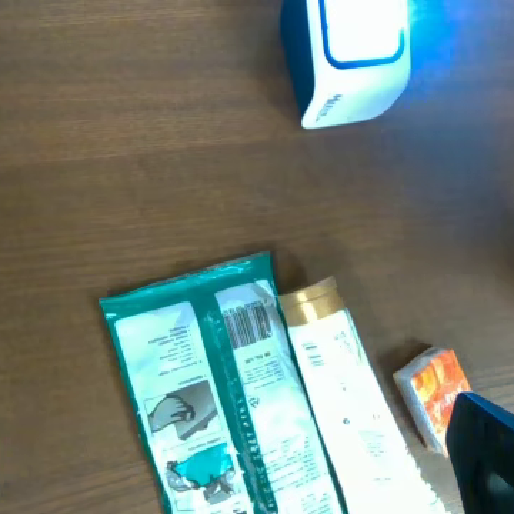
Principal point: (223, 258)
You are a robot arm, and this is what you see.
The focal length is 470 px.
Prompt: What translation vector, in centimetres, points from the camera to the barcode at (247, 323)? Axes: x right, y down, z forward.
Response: 1.9, 5.2, 37.2

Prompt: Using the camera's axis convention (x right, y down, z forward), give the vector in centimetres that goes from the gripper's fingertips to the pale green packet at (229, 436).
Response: 0.5, 10.1, 25.5

